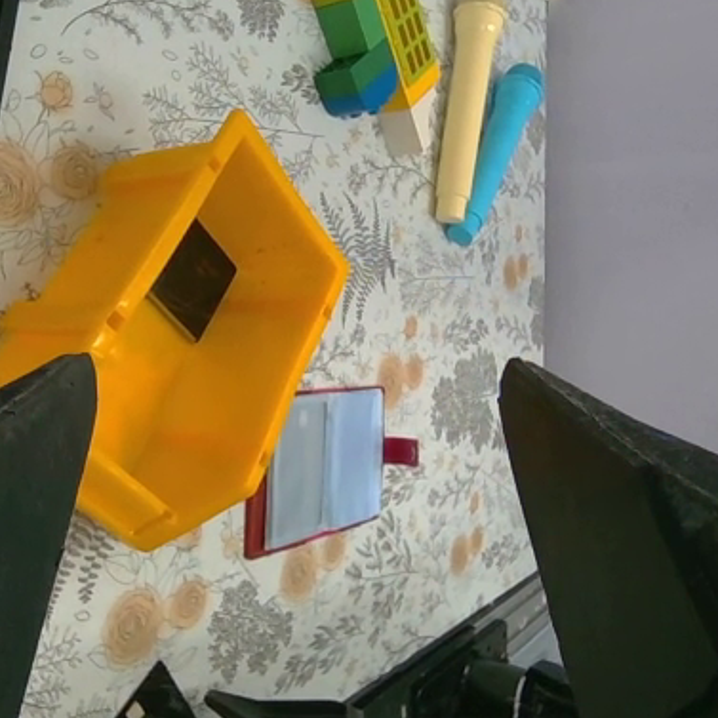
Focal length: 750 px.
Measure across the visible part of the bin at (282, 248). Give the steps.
True size ~ 13.0 cm
Opposite edges: (70, 247), (289, 402)
Size in pixels = sqrt((289 - 70)**2 + (402 - 247)**2) = 268 px
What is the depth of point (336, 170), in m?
0.55
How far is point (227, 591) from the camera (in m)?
0.45
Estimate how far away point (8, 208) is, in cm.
33.8
